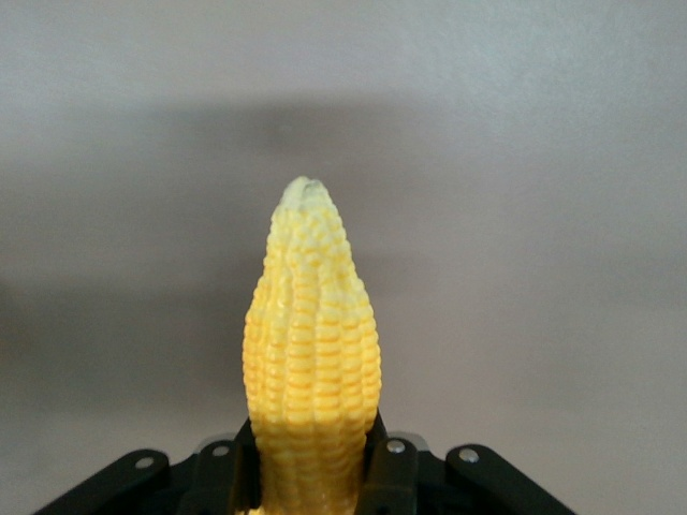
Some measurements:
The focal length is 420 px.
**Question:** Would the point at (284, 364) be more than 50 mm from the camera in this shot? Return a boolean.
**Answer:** true

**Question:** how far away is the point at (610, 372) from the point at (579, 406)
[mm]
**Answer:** 36 mm

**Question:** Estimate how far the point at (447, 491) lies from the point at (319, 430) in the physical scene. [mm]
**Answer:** 36 mm

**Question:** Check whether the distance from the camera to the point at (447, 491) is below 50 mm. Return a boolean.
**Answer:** false

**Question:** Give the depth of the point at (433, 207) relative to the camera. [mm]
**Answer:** 270 mm

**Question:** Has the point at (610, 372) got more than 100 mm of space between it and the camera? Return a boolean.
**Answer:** true

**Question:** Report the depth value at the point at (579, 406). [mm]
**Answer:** 317 mm

